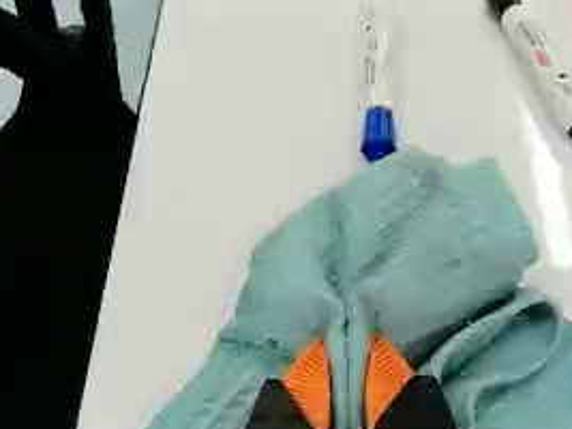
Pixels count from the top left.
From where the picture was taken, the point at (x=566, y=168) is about 25.2 cm away.
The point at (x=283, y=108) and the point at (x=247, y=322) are 13.9 cm apart.
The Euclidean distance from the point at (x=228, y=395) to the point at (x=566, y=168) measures 20.0 cm.
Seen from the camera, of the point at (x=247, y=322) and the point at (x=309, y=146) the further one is the point at (x=309, y=146).
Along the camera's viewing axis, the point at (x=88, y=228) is 52.3 cm out.
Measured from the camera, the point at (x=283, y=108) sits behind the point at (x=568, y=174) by 4.3 cm.
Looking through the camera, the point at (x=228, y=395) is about 18.3 cm away.
